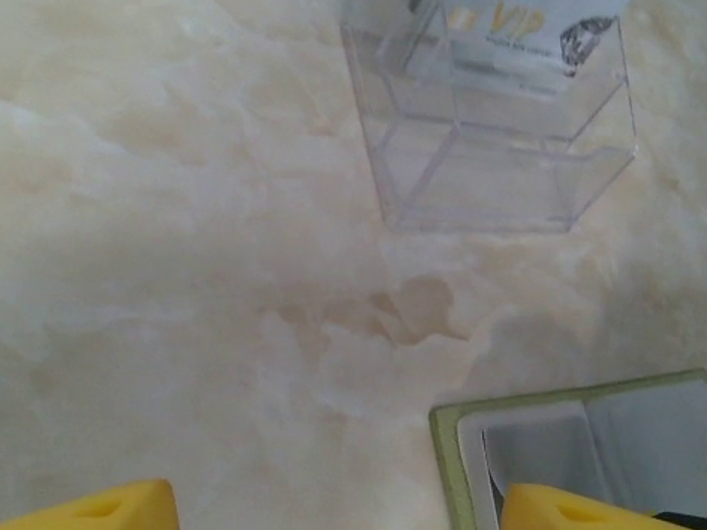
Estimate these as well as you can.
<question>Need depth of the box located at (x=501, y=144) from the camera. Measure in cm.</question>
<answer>27.9</answer>
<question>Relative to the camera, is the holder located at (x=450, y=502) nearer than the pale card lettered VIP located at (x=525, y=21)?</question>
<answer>yep</answer>
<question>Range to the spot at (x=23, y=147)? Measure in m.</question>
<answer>0.169</answer>
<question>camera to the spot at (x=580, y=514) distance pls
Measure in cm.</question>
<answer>7.8</answer>
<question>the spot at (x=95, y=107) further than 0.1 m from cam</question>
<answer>yep</answer>
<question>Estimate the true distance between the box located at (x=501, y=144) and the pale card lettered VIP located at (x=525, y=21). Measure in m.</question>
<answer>0.057</answer>
